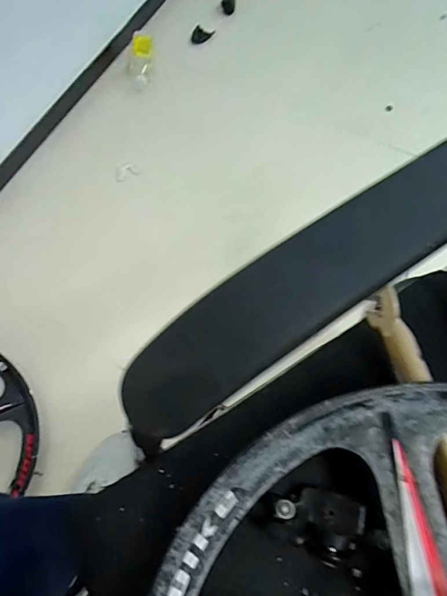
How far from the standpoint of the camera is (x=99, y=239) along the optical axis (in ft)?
3.124

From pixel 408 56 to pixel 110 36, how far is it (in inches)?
35.64

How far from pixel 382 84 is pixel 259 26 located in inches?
17.35

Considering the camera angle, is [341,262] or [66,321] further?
[66,321]

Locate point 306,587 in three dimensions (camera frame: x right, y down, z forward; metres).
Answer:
(0.062, 0.217, 0.312)

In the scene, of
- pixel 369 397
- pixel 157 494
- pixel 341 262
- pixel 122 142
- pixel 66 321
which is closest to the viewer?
pixel 341 262

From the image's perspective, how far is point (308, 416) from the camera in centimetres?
29.2

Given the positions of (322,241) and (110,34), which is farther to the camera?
(110,34)

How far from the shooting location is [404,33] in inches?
49.27

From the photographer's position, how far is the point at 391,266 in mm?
190

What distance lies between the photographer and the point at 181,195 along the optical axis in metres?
1.020

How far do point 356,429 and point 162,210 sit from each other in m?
0.822

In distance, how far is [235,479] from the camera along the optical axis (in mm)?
282

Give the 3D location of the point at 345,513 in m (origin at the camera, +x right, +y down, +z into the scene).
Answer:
(0.089, 0.158, 0.305)

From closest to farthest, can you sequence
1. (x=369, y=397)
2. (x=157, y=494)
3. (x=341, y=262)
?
(x=341, y=262), (x=369, y=397), (x=157, y=494)

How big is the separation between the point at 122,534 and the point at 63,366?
59.8 centimetres

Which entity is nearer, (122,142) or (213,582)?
(213,582)

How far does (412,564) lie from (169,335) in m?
0.232

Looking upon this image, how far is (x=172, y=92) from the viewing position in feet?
3.925

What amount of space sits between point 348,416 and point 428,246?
0.151m

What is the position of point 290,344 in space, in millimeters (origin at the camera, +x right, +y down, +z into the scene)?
(30, 21, 186)

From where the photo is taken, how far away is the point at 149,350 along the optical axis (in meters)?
0.202

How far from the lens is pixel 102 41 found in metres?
1.239
